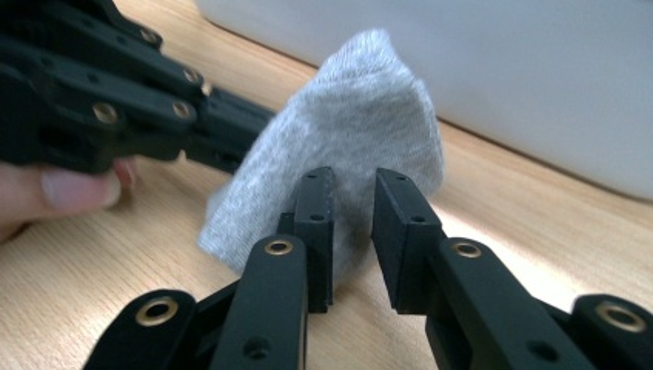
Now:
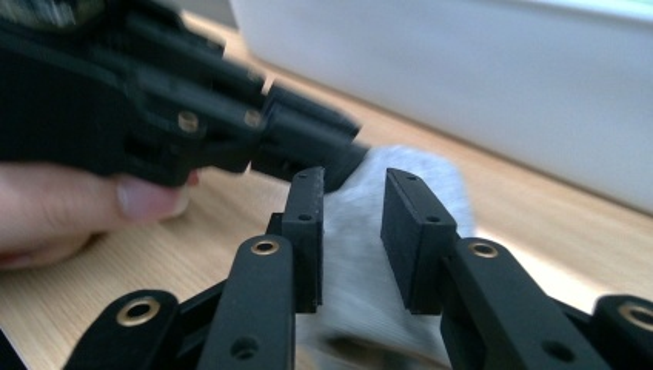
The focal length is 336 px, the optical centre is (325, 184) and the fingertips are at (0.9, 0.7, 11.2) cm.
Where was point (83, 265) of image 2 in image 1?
[16, 249]
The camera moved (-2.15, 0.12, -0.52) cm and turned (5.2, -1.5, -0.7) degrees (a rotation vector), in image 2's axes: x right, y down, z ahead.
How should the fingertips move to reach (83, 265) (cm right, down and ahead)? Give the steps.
In image 1: (16, 249)
Lens distortion: small
With the camera's turn undone = (16, 249) rotated by (-5.2, 1.5, 0.7) degrees = (25, 276)
Parallax in x = 25 - 83 = -58 px
Pixels from centre = 25 - 325 = -300 px
Depth = (focal length * move right - pixels from centre * move ahead) / parallax = (336 * (-2.15) - (-300) * (-0.52)) / (-58) = (-722.4 - 156) / (-58) = -878.4 / (-58) = 15.1 cm
Right of the camera = (x - centre x) * depth / focal length = (83 - 325) * 15.1 / 336 = -10.9 cm
Down from the camera = (y - centre y) * depth / focal length = (265 - 184) * 15.1 / 336 = 3.6 cm
From the fingertips = (right, down, depth) - fingertips = (-10.9, 3.6, 15.1) - (0.9, 0.7, 11.2) = (-11.8, 2.9, 3.9) cm
Would the fingertips close on that exact spot? no
